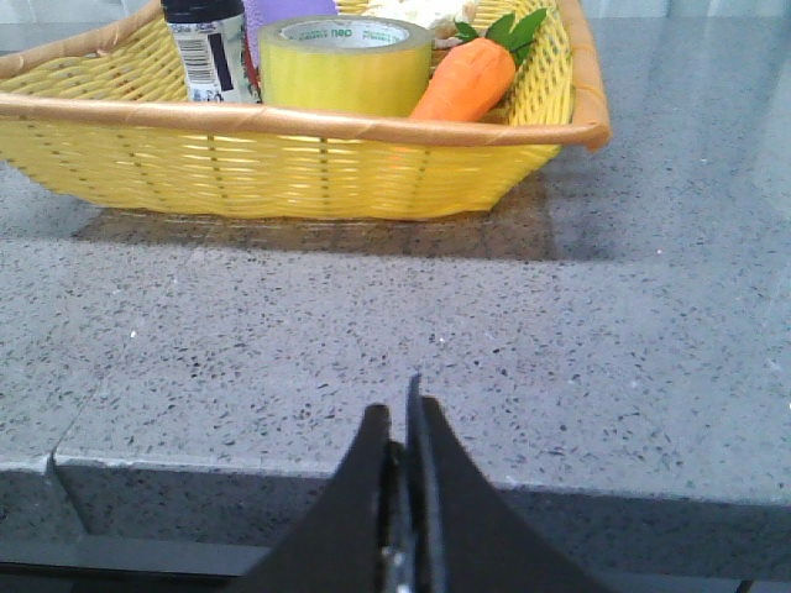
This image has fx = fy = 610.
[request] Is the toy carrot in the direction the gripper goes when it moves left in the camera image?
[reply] No
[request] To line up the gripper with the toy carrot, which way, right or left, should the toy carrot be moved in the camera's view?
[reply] Left
